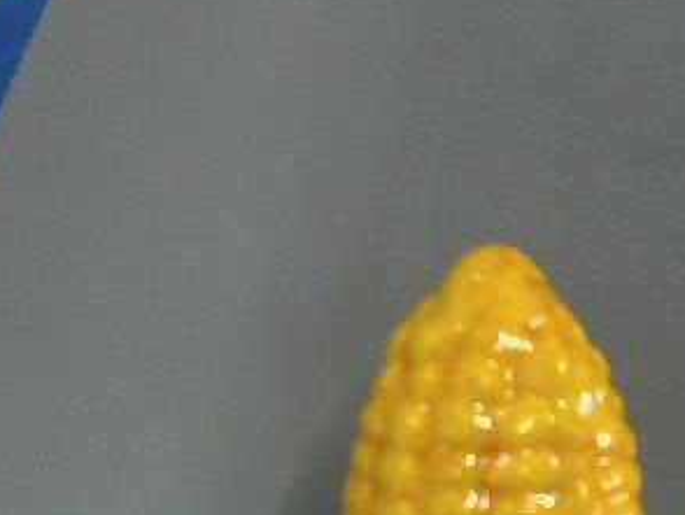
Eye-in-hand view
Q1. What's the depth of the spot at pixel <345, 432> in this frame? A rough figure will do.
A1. 8 inches.

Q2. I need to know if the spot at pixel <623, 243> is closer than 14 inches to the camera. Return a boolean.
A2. True

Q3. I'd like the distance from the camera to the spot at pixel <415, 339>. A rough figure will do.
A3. 6 inches.

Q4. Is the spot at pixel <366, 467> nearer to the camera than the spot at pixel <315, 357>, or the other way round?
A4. The spot at pixel <366, 467>.

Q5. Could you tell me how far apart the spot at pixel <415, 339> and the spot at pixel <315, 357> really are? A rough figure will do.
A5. 3 inches.

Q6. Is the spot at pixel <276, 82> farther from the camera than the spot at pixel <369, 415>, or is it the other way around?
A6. The spot at pixel <276, 82>.

